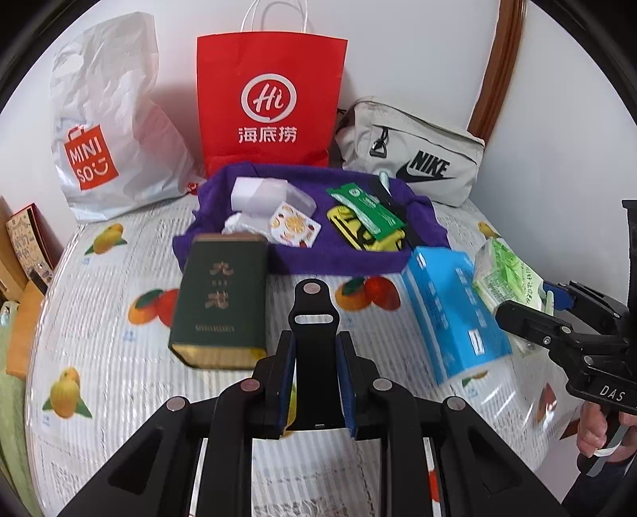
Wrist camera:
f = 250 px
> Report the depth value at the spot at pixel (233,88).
~274 millimetres
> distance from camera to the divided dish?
This image doesn't seem to have a divided dish in it.
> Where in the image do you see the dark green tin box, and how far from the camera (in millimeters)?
(219,306), 182 millimetres
